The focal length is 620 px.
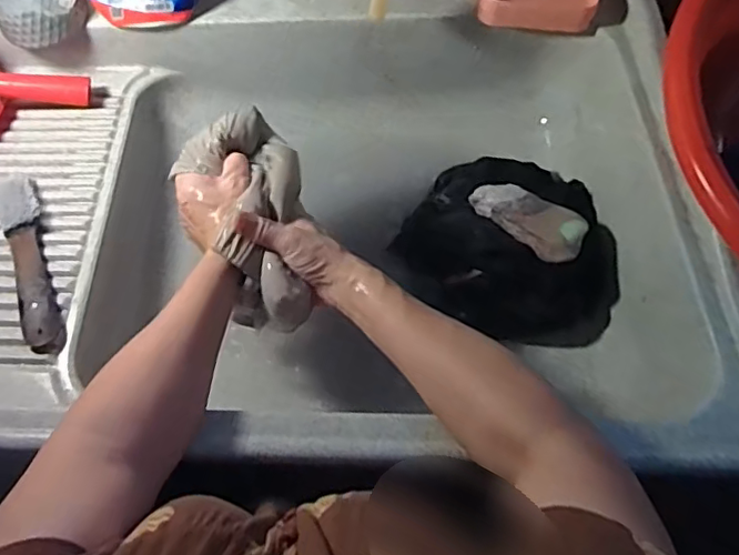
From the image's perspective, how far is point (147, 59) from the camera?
738 millimetres

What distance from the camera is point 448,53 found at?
75.0 cm

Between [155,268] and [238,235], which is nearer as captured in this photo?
[238,235]

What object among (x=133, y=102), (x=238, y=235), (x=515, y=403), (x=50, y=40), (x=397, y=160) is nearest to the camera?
(x=515, y=403)

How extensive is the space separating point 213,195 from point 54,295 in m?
0.19

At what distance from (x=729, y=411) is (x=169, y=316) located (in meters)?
0.44

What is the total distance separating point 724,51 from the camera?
75.6 centimetres

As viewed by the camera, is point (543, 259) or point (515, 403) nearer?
point (515, 403)

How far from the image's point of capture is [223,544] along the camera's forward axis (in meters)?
0.35

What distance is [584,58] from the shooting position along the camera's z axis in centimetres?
73.3

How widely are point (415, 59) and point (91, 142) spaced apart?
407 millimetres

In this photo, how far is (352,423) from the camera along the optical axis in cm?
51.9

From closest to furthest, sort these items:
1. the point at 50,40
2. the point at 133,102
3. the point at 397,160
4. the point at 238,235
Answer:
1. the point at 238,235
2. the point at 50,40
3. the point at 133,102
4. the point at 397,160

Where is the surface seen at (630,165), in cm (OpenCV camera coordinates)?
(26.5, -11.9, 68.0)

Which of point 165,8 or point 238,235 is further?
point 165,8

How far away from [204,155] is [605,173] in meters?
0.44

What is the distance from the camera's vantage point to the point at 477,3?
2.290 feet

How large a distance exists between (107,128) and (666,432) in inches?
24.74

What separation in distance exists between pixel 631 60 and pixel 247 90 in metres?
0.45

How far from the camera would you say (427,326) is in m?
0.51

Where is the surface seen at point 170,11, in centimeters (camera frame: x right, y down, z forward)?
(-22.7, -30.4, 65.4)

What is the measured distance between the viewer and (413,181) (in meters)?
0.84

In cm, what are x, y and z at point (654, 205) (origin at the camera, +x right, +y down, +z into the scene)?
(27.0, -7.4, 64.6)
